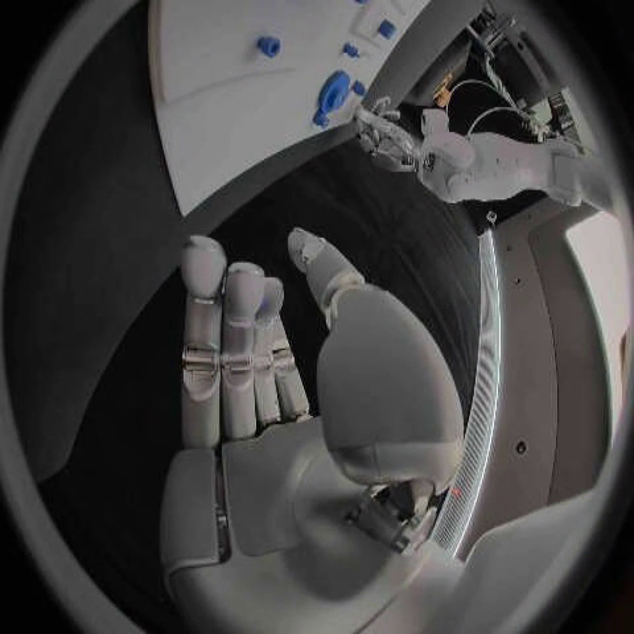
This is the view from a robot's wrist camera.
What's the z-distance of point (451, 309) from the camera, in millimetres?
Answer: 1184
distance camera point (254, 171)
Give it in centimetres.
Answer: 22.3
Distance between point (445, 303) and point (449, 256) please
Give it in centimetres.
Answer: 46.6
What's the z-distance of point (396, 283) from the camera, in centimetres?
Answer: 94.7
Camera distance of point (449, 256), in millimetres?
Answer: 1333
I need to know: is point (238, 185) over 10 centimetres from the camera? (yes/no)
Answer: yes
